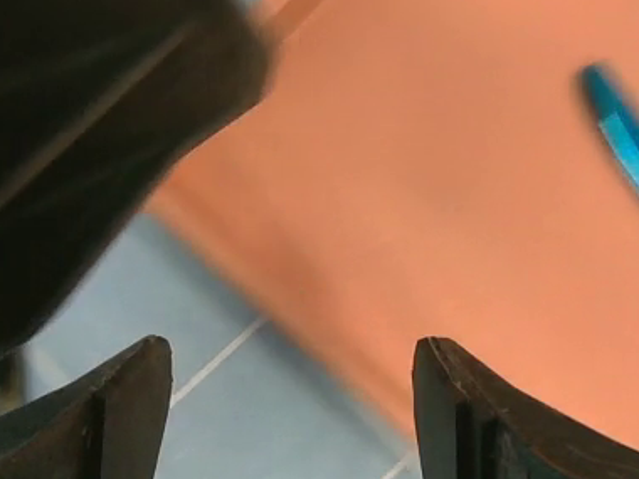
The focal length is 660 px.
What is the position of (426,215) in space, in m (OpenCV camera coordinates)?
(0.041, -0.009, 0.255)

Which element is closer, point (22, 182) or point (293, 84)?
point (22, 182)

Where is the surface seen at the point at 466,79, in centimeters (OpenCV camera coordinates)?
(5.7, -6.2, 26.0)

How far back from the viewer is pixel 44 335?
264 millimetres

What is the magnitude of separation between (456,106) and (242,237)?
9.7 centimetres

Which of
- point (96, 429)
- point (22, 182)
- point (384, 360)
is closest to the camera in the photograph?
point (22, 182)

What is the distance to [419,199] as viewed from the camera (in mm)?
255

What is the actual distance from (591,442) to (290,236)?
0.586ft

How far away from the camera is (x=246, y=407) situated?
26.3cm

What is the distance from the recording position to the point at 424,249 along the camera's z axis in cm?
25.3

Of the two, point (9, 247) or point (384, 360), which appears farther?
point (384, 360)

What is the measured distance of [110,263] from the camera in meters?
0.27

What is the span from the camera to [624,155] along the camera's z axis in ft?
0.84

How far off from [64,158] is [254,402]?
0.648ft

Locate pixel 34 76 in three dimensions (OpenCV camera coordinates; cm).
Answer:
(-3.0, -1.7, 7.2)

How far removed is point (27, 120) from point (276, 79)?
0.19m

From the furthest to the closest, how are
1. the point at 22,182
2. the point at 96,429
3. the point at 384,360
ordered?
the point at 384,360, the point at 96,429, the point at 22,182

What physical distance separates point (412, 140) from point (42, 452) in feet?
0.66

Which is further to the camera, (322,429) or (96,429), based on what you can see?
(322,429)

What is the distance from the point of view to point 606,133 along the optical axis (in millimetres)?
258

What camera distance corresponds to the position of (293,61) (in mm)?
259

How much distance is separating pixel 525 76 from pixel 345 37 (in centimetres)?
7.2

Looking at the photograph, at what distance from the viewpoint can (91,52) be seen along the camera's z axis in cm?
7.8
